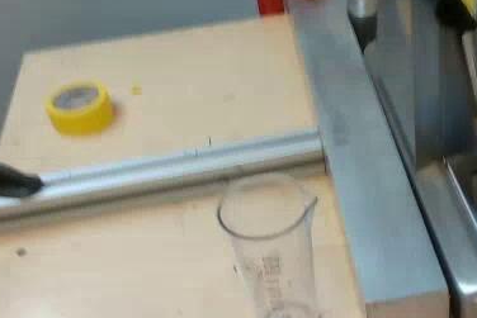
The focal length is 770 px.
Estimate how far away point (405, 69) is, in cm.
51.6
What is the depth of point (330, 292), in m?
0.531
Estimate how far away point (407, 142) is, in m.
0.550
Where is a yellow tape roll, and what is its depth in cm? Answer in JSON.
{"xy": [80, 108], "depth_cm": 69.7}
